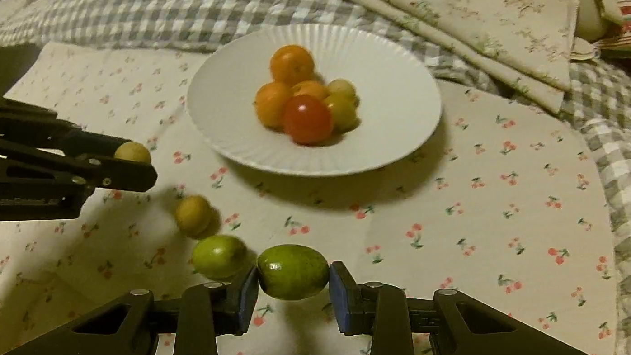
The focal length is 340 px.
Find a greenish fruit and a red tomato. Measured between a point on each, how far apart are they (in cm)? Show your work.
Greenish fruit: at (293, 271), depth: about 12.9 cm
Red tomato: at (308, 118), depth: about 24.1 cm
Gap in the image plane: about 8.4 cm
Depth gap = 24.1 - 12.9 = 11.2 cm
Total distance = sqrt(gap in the image plane^2 + depth gap^2) = sqrt(8.4^2 + 11.2^2) = 14.0 cm
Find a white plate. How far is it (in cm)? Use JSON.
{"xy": [401, 104], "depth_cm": 27.1}
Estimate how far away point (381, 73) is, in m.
0.299
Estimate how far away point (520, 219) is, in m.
0.210
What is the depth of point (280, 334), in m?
0.183
